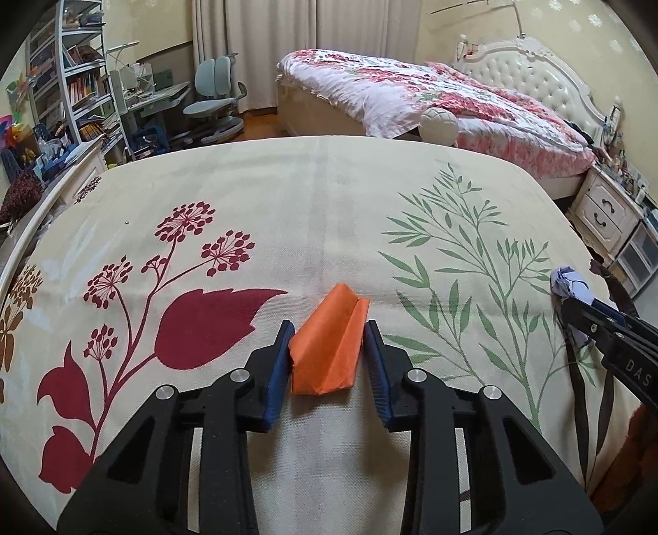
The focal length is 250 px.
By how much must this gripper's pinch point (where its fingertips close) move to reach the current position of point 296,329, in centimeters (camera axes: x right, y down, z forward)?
(-1.8, -0.1, 0.1)

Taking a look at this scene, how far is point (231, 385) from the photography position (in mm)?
71

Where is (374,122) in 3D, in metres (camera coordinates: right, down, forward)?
(0.105, -0.340, 0.528)

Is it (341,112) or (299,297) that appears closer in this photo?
(299,297)

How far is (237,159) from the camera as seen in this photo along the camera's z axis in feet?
0.866

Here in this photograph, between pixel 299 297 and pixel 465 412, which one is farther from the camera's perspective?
pixel 299 297

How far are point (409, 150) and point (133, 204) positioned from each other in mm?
336

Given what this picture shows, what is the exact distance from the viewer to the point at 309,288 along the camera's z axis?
0.148 meters

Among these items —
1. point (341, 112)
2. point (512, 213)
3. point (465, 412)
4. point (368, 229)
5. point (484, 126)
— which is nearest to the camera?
point (465, 412)

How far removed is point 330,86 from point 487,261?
913 mm

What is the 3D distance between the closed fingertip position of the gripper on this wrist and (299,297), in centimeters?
2.8

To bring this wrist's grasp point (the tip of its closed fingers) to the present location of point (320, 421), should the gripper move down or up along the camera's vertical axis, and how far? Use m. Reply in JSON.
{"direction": "down", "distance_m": 0.036}

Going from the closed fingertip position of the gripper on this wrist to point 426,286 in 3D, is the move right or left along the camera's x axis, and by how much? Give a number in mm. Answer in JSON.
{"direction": "right", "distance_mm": 60}

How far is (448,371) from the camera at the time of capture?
0.375 feet

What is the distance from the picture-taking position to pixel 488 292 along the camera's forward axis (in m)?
0.147

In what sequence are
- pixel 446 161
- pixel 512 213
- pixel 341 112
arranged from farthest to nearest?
pixel 341 112 > pixel 446 161 > pixel 512 213

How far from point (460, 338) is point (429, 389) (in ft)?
0.233

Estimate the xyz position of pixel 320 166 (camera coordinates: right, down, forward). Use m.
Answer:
(-0.009, -0.101, 0.246)

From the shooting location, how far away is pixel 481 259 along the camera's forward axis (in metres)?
0.167

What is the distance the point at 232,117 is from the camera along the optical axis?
2015mm

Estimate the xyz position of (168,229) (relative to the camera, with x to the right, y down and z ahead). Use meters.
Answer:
(-0.138, -0.032, 0.185)

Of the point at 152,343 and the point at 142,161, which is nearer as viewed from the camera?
the point at 152,343

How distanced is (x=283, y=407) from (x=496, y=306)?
14.1cm

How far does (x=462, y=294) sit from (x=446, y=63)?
11.065 feet

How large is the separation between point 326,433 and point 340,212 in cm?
15.4

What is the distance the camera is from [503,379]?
0.354 feet

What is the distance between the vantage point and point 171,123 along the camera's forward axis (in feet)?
6.332
